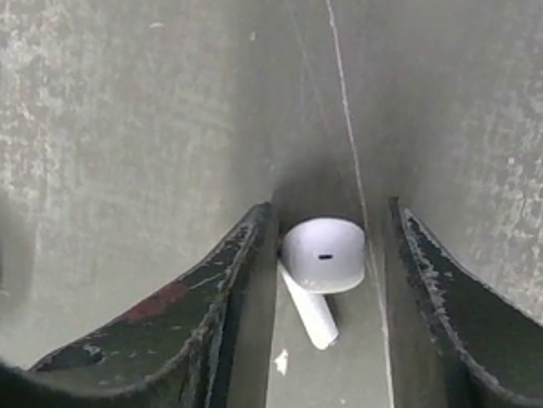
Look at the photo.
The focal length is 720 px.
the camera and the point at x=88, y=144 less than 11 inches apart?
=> Yes.
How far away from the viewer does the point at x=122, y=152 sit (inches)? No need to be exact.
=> 6 inches.
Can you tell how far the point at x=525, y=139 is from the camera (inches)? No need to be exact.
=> 5 inches.
